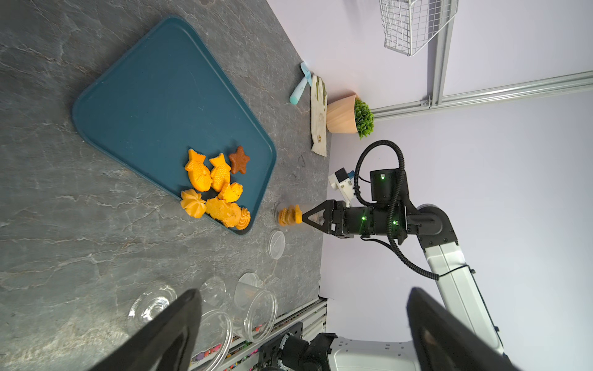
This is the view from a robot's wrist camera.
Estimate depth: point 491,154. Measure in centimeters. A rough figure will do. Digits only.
68
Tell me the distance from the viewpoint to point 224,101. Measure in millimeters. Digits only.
380
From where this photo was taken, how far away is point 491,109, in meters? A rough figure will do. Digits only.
0.70
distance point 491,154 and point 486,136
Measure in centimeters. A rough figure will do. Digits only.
6
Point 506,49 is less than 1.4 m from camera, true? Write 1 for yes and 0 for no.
1
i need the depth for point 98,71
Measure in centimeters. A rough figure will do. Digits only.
23
